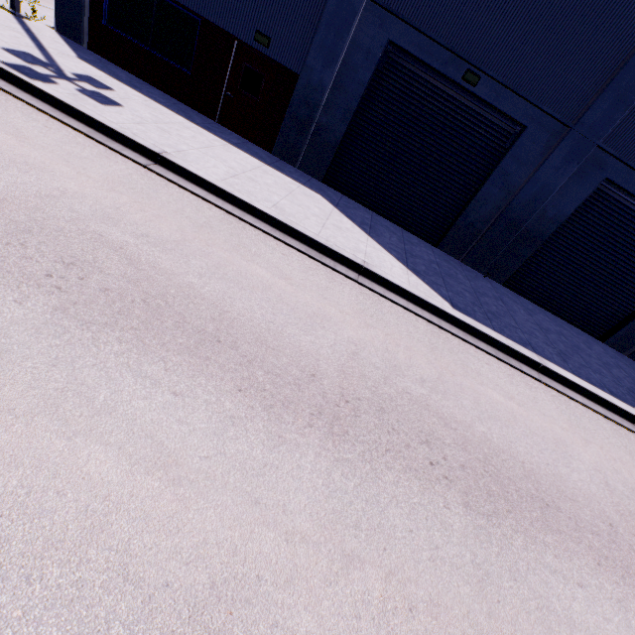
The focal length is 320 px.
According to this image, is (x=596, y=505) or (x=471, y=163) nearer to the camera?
(x=596, y=505)

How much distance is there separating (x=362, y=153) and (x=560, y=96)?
19.2 feet

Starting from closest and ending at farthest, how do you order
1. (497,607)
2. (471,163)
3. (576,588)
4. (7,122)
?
1. (497,607)
2. (576,588)
3. (7,122)
4. (471,163)

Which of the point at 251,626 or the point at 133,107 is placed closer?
the point at 251,626

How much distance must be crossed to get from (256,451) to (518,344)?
7.52 m

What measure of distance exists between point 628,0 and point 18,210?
46.3 feet

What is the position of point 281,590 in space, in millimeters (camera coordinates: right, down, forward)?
(-269, 2033, 2361)

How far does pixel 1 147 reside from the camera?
488 cm

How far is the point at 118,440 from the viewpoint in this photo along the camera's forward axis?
262 centimetres

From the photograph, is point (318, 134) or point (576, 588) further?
point (318, 134)

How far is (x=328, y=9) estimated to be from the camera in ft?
29.6

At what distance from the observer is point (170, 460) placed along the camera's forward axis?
8.79 ft

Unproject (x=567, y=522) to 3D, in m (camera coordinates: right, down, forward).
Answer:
(3.40, 2.79, 4.32)

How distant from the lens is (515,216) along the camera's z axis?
35.8ft

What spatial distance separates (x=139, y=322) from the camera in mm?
3592

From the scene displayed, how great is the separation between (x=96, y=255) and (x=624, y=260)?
625 inches

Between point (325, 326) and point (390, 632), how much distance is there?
3604 mm

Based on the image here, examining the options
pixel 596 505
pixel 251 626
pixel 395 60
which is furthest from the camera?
pixel 395 60

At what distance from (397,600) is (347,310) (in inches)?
163

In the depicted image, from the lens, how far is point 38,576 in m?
1.89

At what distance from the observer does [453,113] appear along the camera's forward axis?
1019 centimetres

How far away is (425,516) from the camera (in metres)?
3.39

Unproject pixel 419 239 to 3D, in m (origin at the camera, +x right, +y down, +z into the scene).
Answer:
(3.76, -2.88, 11.73)
